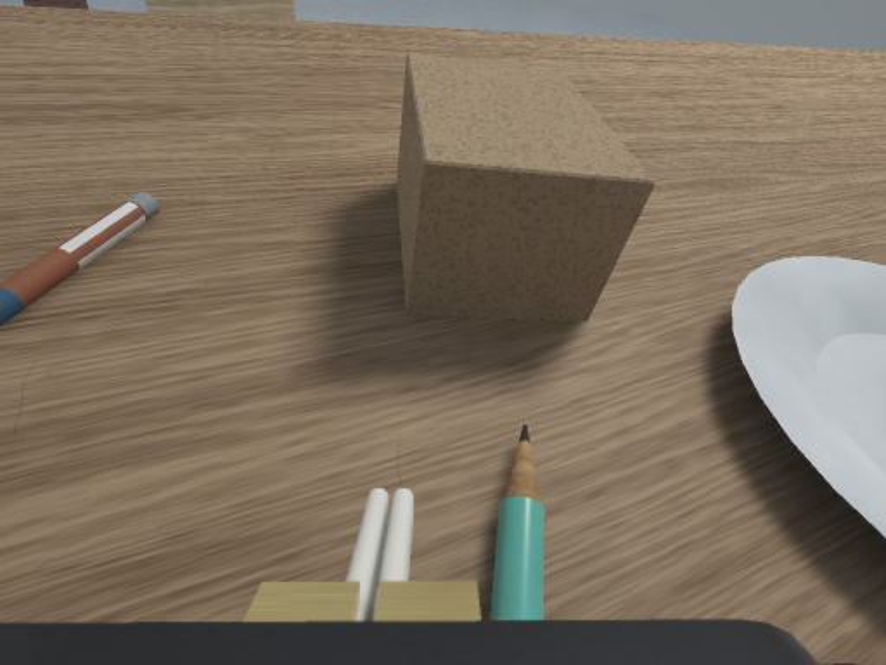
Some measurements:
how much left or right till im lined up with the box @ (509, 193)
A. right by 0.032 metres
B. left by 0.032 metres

A

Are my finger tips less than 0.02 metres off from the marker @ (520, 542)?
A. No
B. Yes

A

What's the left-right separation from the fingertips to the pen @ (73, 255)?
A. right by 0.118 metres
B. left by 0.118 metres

B

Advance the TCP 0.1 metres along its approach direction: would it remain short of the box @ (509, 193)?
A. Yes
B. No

B

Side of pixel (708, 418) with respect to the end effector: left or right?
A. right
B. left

A

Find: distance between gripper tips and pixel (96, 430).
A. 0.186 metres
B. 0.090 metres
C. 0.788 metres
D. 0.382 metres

B

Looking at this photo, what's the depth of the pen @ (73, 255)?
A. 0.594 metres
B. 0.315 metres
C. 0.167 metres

C

